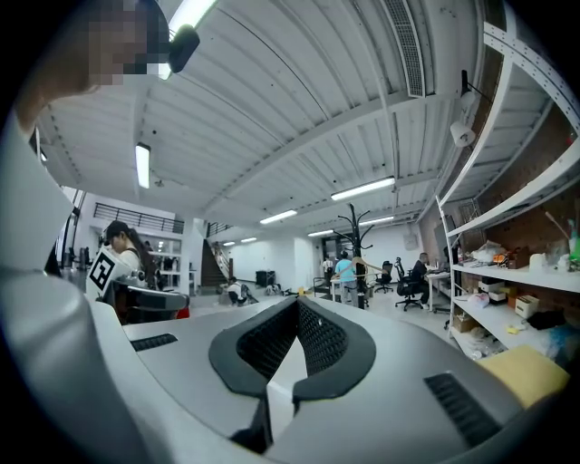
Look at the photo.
the rack at <356, 235> distance from viewpoint: 4 feet
the spot at <282, 107> distance from viewpoint: 4 feet
the spot at <385, 261> distance from viewpoint: 15 feet
the spot at <391, 217> distance from viewpoint: 13 feet
the spot at <255, 254> distance from viewpoint: 19 feet
the spot at <285, 284> distance from viewpoint: 17 feet
the spot at <282, 107> / the rack at <356, 235> distance: 5 feet
